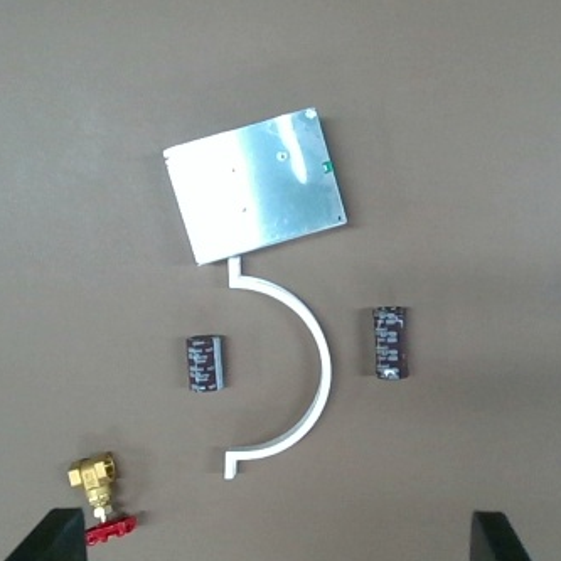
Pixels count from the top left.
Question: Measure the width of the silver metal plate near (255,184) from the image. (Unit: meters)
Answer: That'd be about 0.129 meters.

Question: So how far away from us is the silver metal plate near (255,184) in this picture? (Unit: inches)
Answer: Around 21.1 inches.

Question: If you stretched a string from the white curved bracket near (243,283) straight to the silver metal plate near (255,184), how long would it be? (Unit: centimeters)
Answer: I get 8.6 centimeters.

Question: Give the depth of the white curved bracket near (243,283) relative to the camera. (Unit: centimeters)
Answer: Roughly 56.2 centimeters.

